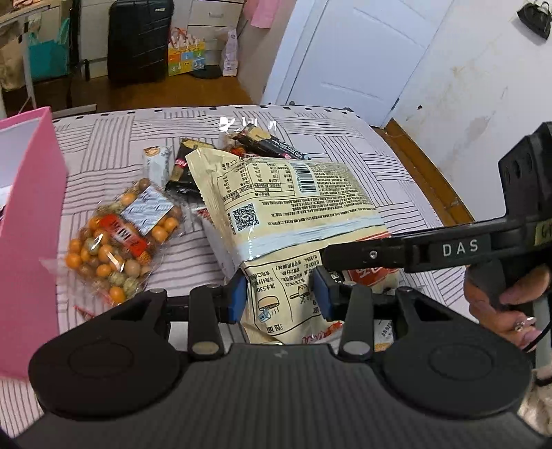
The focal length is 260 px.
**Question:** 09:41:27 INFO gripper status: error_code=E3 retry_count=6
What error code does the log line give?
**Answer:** The log line gives the error code E3.

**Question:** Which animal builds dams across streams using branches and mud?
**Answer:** The beaver

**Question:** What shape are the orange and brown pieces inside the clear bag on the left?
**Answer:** They are small and round, like little balls.

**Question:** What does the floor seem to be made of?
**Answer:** Wood

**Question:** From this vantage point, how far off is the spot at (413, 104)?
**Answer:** 1504 mm

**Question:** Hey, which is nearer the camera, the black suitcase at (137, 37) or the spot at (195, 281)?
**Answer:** The spot at (195, 281)

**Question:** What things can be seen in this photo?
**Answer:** Snack packages, a patterned bed cover, a gripper, a hand, a black suitcase, a door

